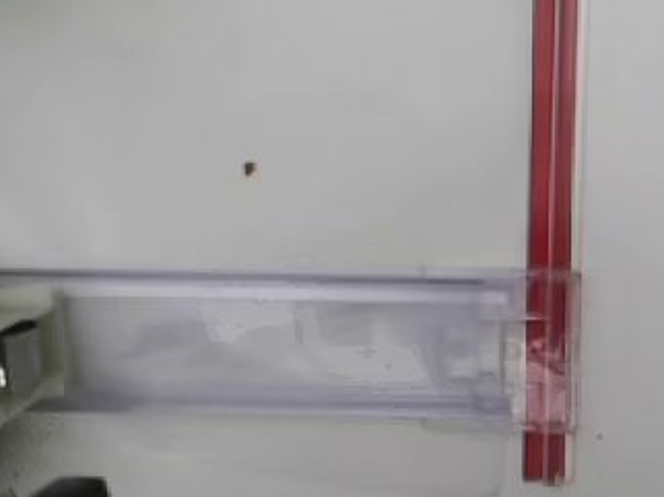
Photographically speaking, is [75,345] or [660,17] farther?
[75,345]

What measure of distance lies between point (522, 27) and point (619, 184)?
1.62 inches

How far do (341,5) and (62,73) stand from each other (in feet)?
0.212

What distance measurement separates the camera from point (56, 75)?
0.239 meters

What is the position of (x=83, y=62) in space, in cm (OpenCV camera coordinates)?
(-5.5, -4.1, 23.8)

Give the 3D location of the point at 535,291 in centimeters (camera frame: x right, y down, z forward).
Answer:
(4.7, 1.0, 22.8)

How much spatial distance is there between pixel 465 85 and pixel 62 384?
11.5 cm

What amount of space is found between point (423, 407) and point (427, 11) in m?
0.091

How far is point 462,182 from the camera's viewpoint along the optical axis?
0.227m

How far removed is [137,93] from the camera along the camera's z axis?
237 mm

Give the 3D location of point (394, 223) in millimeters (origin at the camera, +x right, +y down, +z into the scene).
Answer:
(14, -6, 231)

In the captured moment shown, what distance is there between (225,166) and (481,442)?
0.088 meters

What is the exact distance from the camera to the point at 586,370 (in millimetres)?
229

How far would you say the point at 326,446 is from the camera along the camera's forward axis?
0.791ft

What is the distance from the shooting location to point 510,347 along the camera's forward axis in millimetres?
230

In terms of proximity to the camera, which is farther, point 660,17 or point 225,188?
point 225,188

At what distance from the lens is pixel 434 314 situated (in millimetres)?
232

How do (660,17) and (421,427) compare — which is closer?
(660,17)

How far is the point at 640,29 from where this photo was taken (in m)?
0.217

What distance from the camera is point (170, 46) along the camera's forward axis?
234mm

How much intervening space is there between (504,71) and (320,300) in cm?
6.7
